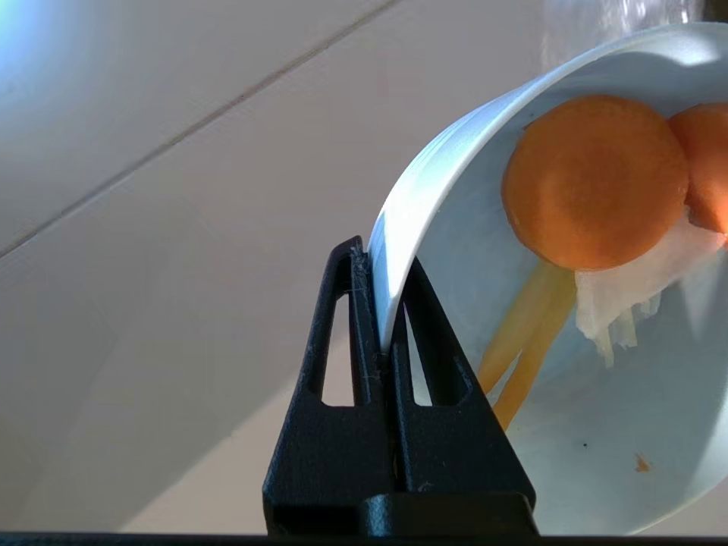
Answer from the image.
<question>Is the spot at (87,176) more remote from the camera than the spot at (99,361)?</question>
<answer>Yes</answer>
<question>Where along the depth axis is the spot at (701,408), counting from the camera in meters? Round it.</question>
<answer>Maybe 0.19m.</answer>
<question>Quick sanity check: the spot at (128,467) more than 0.47m out from the camera?</question>
<answer>No</answer>
<question>What is the distance between the camera and the spot at (80,447) in meters? Round it.</question>
<answer>It's 0.33m away.</answer>
<question>The spot at (111,341) is how far from the camera in meters? Round it.</question>
<answer>0.36m or so.</answer>
